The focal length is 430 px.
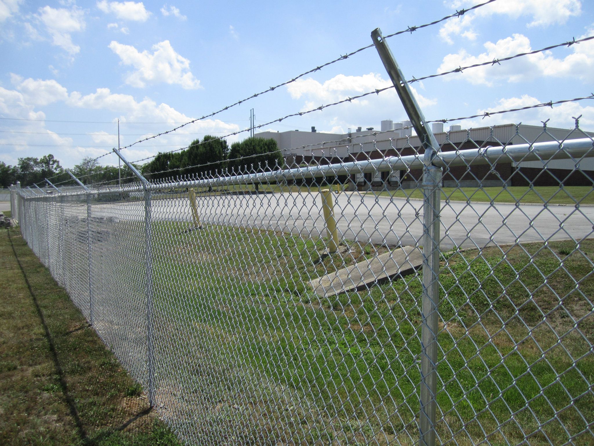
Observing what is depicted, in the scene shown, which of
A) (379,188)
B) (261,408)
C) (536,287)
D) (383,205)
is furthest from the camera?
(383,205)

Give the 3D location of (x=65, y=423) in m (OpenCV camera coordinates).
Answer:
(-1.97, 1.70, 3.66)

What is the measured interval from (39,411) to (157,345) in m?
1.15

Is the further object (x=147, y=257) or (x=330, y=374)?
(x=147, y=257)

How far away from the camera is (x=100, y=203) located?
5504mm

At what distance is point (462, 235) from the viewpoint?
7773 mm

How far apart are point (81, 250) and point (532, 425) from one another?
20.1 feet

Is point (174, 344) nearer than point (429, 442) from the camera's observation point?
No

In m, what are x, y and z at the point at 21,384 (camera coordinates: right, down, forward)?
(-2.80, 1.64, 4.38)

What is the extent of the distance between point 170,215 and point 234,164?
20.4 meters

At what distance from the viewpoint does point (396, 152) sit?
5.94 ft

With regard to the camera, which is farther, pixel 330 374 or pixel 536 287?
pixel 536 287

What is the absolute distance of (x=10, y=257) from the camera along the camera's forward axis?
40.7 ft

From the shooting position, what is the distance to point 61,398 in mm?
4086

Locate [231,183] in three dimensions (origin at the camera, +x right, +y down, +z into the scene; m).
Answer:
(-0.44, -0.26, 2.88)

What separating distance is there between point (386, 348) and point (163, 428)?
2.28 metres

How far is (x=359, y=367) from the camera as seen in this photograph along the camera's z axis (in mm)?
4223

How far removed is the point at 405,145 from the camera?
1.73 metres

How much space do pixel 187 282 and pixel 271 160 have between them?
15596 mm

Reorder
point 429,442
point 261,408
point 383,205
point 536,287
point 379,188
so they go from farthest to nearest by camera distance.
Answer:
point 383,205
point 536,287
point 261,408
point 379,188
point 429,442

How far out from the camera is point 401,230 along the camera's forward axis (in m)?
8.44

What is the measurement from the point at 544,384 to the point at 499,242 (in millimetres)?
3749

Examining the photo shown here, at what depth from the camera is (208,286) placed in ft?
11.8
